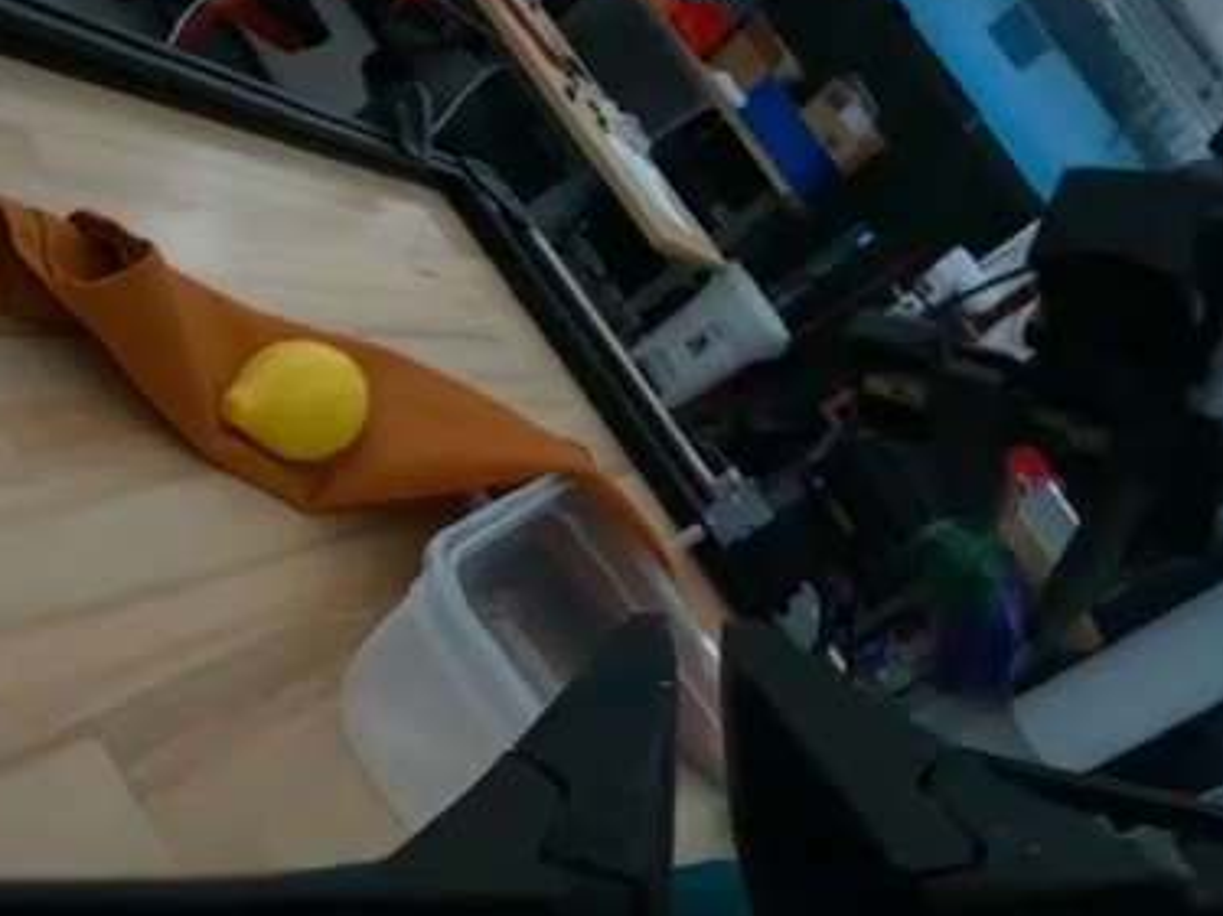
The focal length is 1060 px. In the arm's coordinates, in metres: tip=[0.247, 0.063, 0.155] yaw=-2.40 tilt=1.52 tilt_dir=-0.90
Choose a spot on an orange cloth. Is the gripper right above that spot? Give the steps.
Orange cloth: pixel (92, 265)
Where the gripper would land: below the picture
Offset right in the picture ≈ -0.095 m
Offset up in the picture ≈ 0.224 m
Picture right, in the arm's axes = (cos(yaw), sin(yaw)) = (cos(-2.40), sin(-2.40)) = (-0.737, -0.675)
Picture up, in the arm's axes = (-sin(yaw), cos(yaw)) = (0.675, -0.737)
Move = offset right × picture right + offset up × picture up = -0.095 × (-0.737, -0.675) + 0.224 × (0.675, -0.737) = (0.221, -0.101) m
New position = tip + move = (0.247, 0.063) + (0.221, -0.101) = (0.468, -0.038) m
Distance to move = √(0.221² + (-0.101)²) = 0.243 m
Lined up (within 0.02 m)? 0.243 ≥ 0.02, so no
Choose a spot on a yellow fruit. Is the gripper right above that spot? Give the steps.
Yellow fruit: pixel (295, 399)
Where the gripper would land: below the picture
Offset right in the picture ≈ -0.024 m
Offset up in the picture ≈ 0.255 m
Picture right, in the arm's axes = (cos(yaw), sin(yaw)) = (cos(-2.40), sin(-2.40)) = (-0.737, -0.675)
Picture up, in the arm's axes = (-sin(yaw), cos(yaw)) = (0.675, -0.737)
Move = offset right × picture right + offset up × picture up = -0.024 × (-0.737, -0.675) + 0.255 × (0.675, -0.737) = (0.190, -0.172) m
New position = tip + move = (0.247, 0.063) + (0.190, -0.172) = (0.437, -0.109) m
Distance to move = √(0.190² + (-0.172)²) = 0.256 m
Lined up (within 0.02 m)? 0.256 ≥ 0.02, so no
